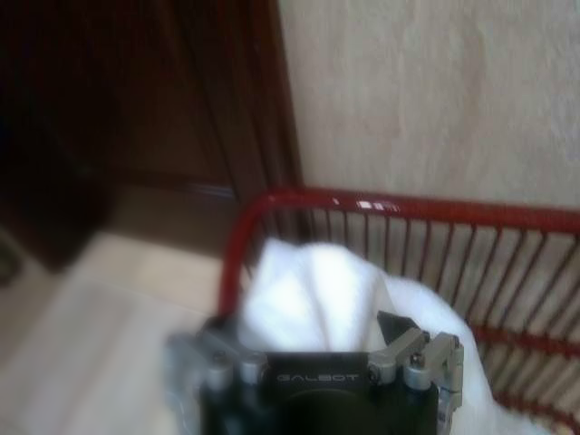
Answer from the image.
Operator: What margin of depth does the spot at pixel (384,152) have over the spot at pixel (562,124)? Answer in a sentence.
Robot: It's 85 millimeters deeper.
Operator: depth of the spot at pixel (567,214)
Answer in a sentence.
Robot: It's roughly 243 millimeters from the lens.
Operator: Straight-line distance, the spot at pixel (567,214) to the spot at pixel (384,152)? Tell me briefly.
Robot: Roughly 165 millimeters in a straight line.
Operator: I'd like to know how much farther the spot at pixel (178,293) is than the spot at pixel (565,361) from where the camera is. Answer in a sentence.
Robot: The spot at pixel (178,293) sits 458 millimeters further back.
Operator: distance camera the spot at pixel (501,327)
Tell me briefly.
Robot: Close to 353 millimeters.
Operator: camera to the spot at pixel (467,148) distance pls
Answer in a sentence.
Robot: It's roughly 299 millimeters from the lens.
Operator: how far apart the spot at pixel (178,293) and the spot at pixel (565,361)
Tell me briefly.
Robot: Somewhere around 767 millimeters.
